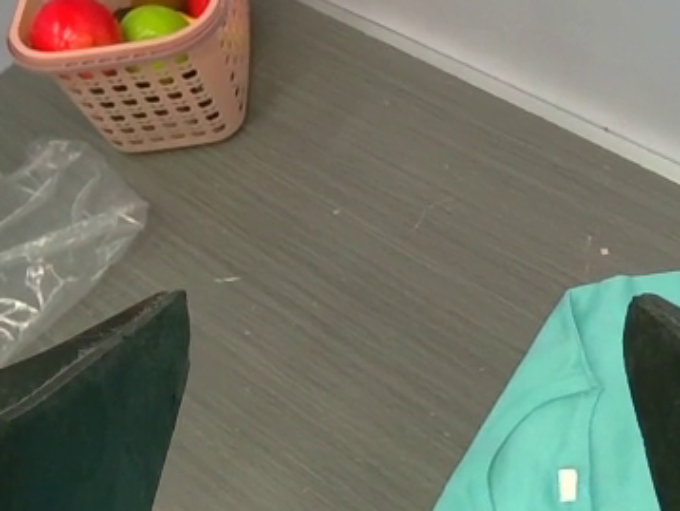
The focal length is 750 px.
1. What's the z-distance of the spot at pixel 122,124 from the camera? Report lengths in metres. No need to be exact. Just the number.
0.77
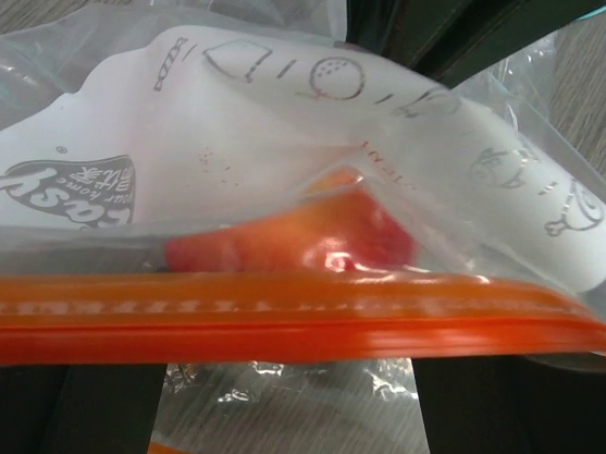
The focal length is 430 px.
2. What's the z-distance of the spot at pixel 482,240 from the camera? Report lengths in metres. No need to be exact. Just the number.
0.08
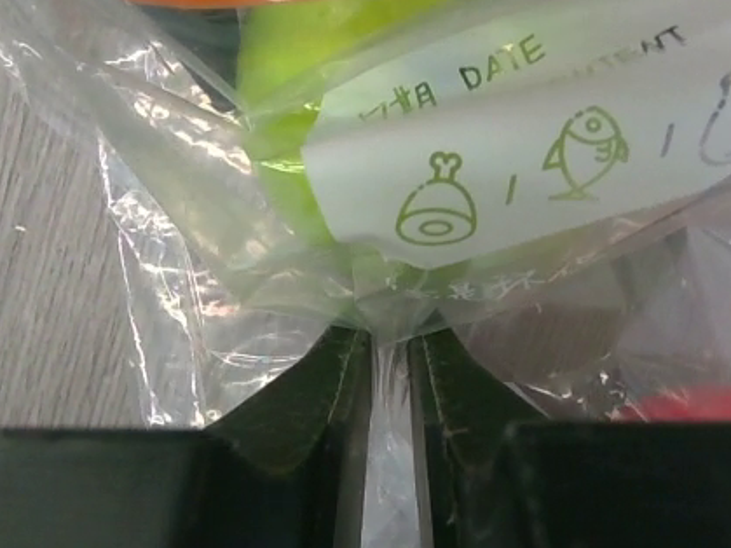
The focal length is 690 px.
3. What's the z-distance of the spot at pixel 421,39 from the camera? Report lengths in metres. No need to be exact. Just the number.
0.08
